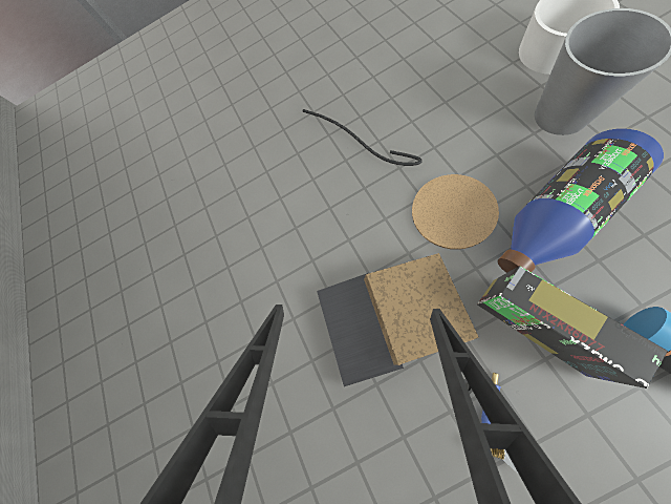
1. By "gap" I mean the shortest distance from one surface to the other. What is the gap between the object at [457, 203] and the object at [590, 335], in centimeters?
4.4
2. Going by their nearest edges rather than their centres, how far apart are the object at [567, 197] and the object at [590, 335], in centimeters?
0.7
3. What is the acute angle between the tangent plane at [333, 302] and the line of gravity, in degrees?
90
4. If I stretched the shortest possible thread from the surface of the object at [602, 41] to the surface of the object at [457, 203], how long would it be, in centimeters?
10.7
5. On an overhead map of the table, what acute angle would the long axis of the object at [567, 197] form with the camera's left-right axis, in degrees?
43
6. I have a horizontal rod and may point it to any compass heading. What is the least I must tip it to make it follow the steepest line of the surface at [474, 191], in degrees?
0
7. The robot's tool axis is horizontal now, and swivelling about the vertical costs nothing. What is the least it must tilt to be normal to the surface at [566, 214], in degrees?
87
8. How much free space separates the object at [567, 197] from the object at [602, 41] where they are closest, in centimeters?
2.8
